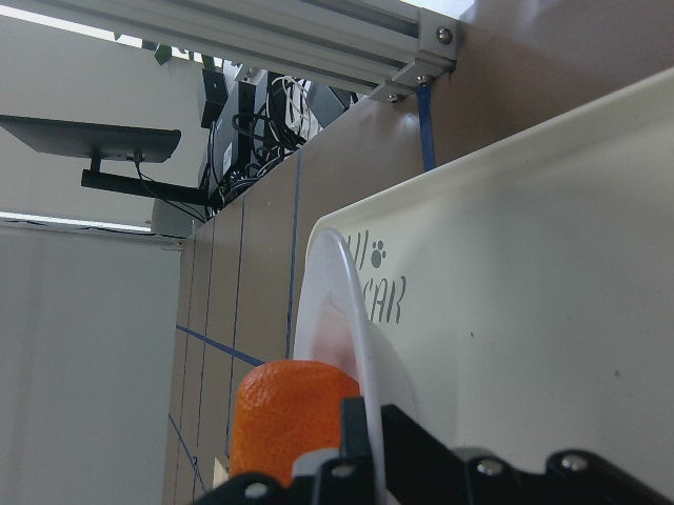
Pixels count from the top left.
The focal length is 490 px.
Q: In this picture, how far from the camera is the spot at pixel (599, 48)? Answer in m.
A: 0.190 m
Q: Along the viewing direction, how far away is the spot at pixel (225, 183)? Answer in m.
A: 1.026 m
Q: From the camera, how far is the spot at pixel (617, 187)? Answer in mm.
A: 177 mm
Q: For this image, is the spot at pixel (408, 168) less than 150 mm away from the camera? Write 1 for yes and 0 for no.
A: 0
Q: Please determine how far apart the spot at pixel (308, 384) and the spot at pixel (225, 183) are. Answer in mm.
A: 885 mm
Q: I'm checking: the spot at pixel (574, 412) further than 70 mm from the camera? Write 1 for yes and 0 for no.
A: 1
